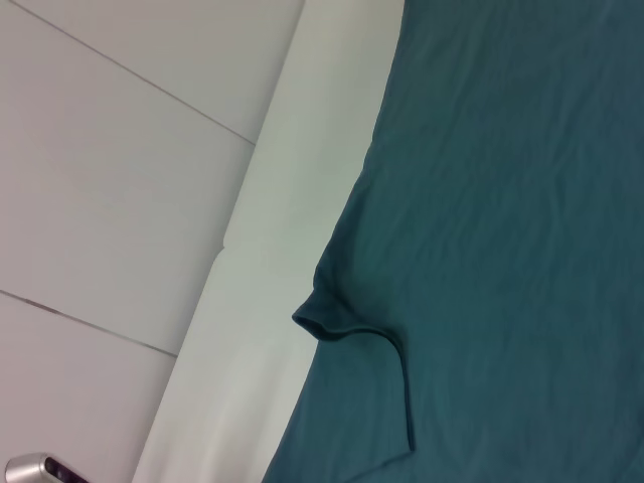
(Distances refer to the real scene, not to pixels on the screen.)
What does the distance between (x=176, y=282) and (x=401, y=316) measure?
0.542 m

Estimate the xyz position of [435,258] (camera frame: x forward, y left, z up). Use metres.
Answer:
(0.497, -0.087, -0.012)

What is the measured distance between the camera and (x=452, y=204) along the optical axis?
51.0cm

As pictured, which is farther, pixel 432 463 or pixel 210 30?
pixel 210 30

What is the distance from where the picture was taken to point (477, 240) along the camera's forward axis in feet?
1.524

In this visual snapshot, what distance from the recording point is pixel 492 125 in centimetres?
51.2

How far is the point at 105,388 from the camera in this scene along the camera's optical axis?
2.889ft

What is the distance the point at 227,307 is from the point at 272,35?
0.546 m

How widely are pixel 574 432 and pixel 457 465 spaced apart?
8.6 centimetres

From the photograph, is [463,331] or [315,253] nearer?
[463,331]

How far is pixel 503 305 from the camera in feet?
1.359

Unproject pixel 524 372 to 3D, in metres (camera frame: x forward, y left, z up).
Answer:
(0.377, -0.121, -0.079)

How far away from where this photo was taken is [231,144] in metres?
1.043

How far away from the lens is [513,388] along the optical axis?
1.242 feet

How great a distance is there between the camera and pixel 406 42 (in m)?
0.714

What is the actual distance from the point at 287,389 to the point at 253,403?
0.223 feet

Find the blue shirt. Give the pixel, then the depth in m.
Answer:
(503,253), 0.436 m
